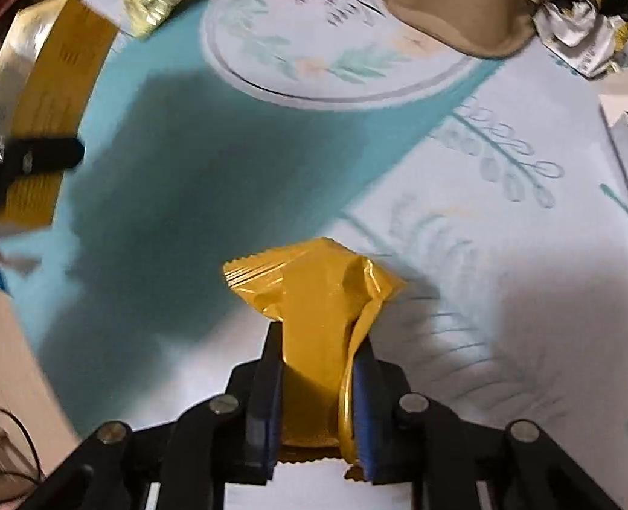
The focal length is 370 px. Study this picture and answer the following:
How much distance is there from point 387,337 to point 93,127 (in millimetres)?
235

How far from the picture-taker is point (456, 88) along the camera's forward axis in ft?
0.59

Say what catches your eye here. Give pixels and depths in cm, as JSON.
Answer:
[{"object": "crumpled foil wrapper", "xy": [581, 1], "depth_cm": 13.7}, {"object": "yellow wrapper", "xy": [314, 303], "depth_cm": 10.4}]

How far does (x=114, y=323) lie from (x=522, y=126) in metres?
0.25

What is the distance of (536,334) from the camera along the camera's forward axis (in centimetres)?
14.5

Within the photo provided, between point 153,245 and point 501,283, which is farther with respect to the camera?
point 153,245

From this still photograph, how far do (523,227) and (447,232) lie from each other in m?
0.04

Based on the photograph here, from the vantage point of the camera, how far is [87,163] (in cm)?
20.9

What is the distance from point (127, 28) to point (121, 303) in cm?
23.5

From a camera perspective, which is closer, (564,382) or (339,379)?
(339,379)

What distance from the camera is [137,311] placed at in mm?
177

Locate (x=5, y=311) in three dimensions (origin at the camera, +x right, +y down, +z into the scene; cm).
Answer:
(-22.0, 4.3, 19.3)

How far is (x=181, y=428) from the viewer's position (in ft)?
0.22

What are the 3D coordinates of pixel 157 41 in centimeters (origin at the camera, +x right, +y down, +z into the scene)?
(-12.0, -16.1, 22.9)

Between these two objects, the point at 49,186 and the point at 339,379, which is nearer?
the point at 339,379

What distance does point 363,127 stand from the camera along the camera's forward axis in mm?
183

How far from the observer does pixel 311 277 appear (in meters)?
0.11

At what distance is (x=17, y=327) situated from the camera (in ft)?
0.62
